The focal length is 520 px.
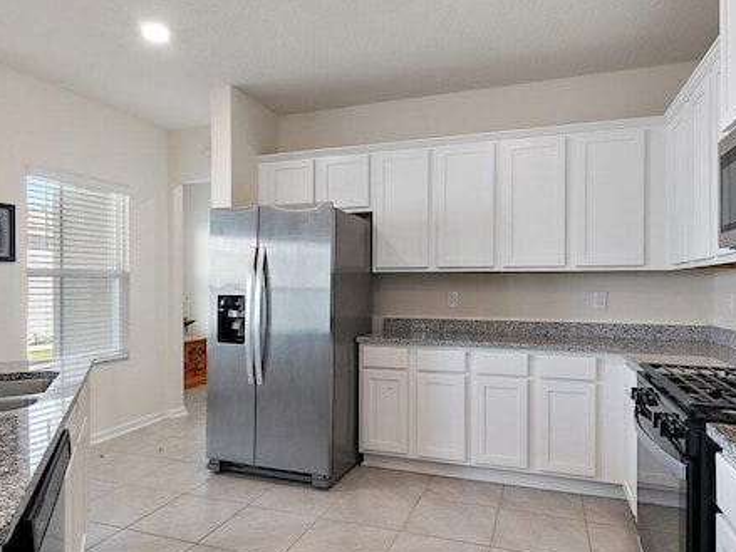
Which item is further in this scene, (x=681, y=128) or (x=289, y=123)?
(x=289, y=123)

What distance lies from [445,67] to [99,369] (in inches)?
140

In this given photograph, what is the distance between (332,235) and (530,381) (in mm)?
1515

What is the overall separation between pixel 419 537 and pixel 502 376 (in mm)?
1089

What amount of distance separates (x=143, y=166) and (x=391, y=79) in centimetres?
246

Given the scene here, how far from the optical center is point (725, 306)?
3.12 m

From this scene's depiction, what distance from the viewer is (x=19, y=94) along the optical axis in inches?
141

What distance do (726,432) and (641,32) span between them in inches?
103

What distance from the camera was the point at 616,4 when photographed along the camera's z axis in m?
2.71

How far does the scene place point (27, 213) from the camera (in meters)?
3.68

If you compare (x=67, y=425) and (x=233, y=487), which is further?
(x=233, y=487)

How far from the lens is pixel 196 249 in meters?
7.26

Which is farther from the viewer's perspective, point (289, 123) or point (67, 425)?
point (289, 123)

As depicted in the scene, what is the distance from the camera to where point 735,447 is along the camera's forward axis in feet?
3.86

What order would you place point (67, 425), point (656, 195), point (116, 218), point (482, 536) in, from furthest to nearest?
point (116, 218)
point (656, 195)
point (482, 536)
point (67, 425)

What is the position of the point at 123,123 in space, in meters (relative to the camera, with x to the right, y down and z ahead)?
(-2.12, -1.32, 4.49)

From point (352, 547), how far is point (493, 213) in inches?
87.6

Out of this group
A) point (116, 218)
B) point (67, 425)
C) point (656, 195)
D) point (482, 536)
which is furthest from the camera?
point (116, 218)

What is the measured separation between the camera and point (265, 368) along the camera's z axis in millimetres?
3368

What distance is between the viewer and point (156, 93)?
4.02 meters

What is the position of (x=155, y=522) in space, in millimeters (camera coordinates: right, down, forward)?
(-1140, 1319, 2781)

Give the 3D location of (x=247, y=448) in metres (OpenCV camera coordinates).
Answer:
(-0.80, 1.14, 3.42)

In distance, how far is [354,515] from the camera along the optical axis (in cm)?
287
